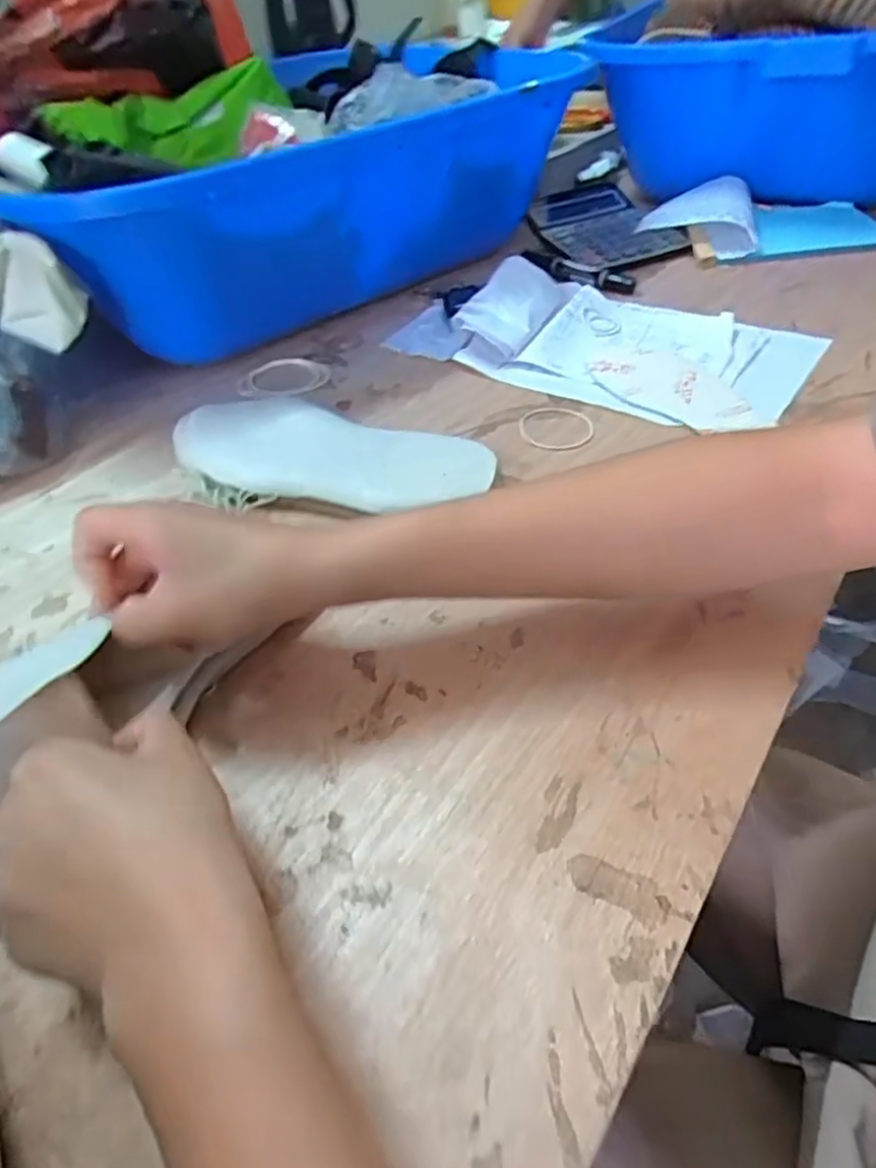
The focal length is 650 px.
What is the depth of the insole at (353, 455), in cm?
47.1
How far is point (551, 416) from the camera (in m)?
0.490
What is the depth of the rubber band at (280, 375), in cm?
58.7
